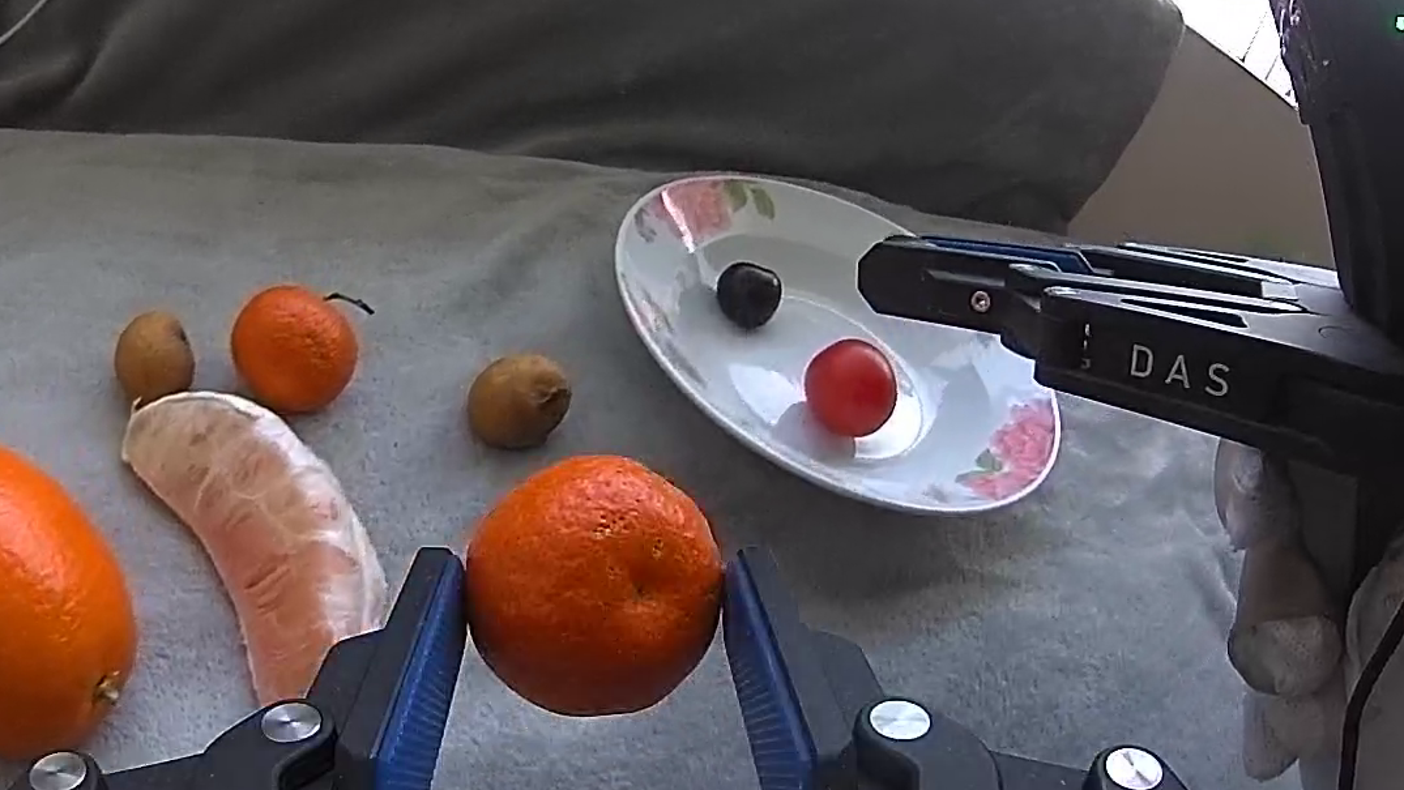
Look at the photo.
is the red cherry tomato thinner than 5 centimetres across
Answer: yes
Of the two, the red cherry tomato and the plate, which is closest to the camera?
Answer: red cherry tomato
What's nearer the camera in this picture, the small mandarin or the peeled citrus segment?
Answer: peeled citrus segment
